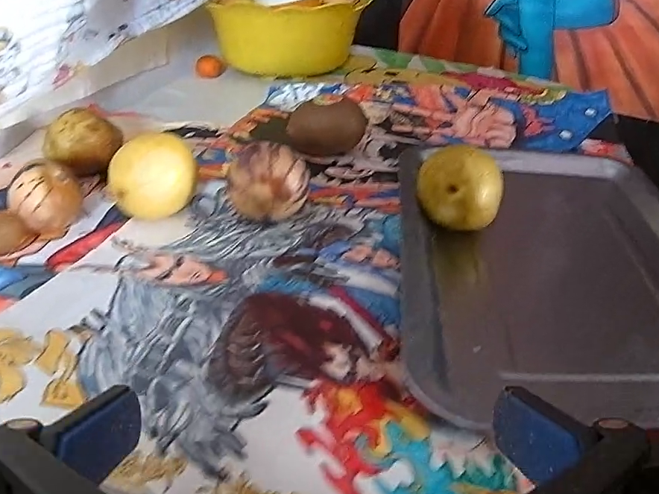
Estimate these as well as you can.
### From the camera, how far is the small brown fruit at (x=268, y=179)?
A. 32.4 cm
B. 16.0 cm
A.

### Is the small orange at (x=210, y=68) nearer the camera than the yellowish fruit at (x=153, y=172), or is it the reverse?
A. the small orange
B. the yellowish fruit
B.

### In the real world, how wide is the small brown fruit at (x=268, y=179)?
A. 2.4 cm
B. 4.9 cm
B.

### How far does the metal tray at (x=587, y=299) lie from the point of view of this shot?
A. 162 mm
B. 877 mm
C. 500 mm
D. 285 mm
D.

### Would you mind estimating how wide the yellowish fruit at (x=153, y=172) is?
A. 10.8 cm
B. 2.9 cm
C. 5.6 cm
C.

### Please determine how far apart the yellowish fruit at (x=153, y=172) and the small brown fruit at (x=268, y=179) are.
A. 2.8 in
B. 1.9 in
A.

